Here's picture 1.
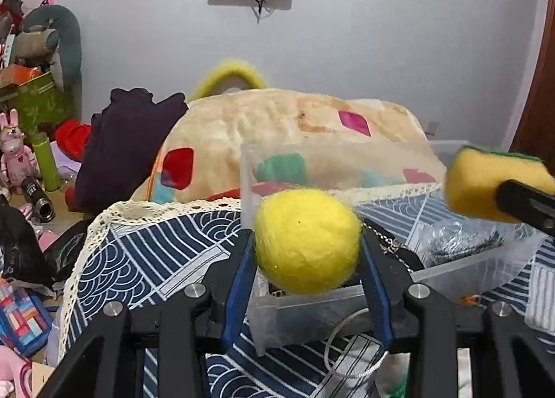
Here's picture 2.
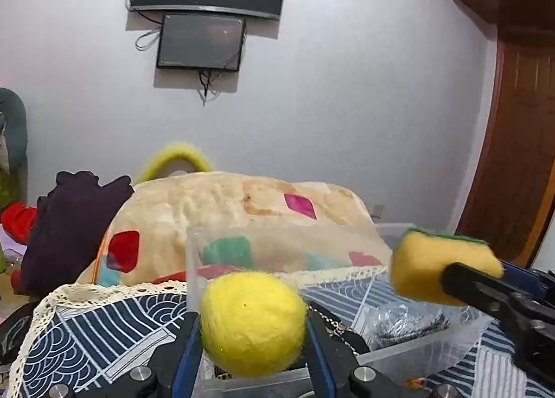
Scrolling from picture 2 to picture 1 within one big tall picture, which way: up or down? down
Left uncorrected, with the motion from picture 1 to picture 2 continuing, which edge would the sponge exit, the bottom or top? bottom
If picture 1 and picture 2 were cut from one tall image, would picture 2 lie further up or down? up
